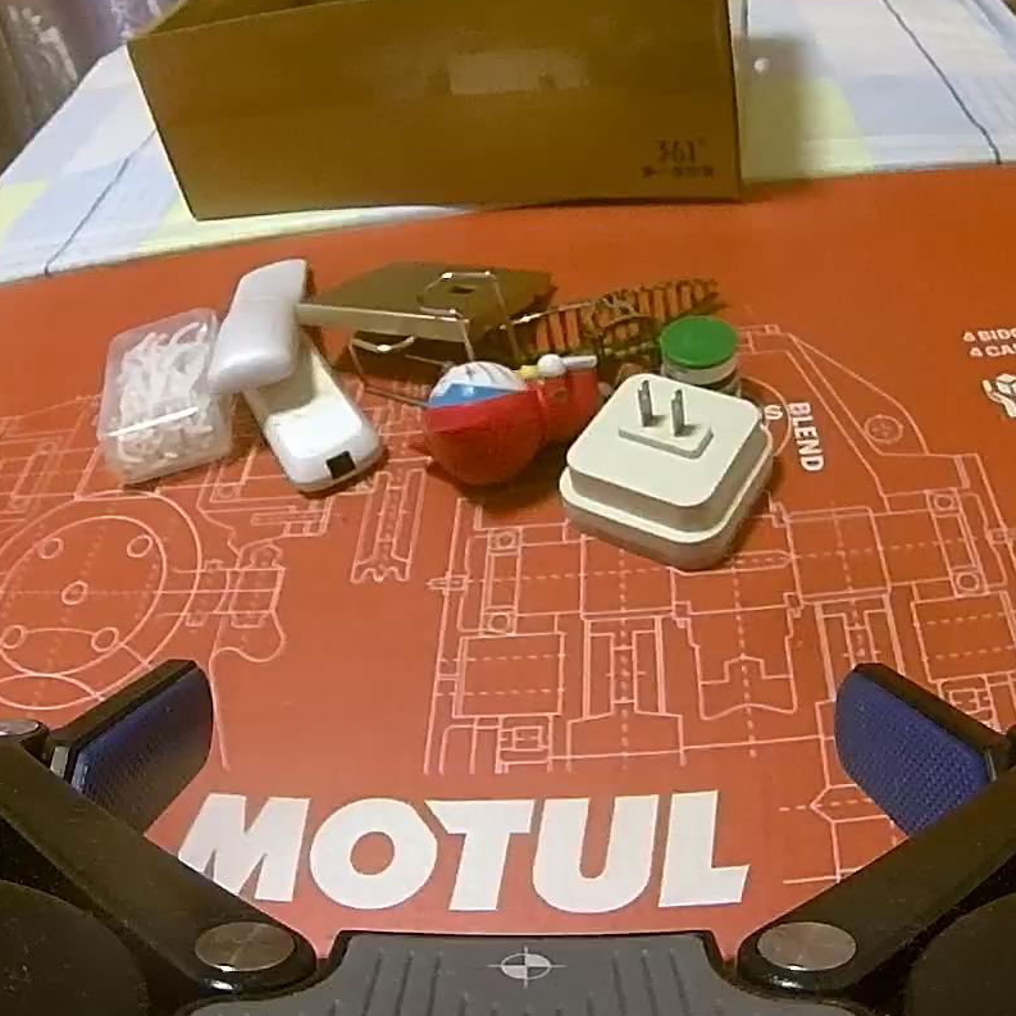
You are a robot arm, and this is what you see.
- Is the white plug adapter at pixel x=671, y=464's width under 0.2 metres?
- Yep
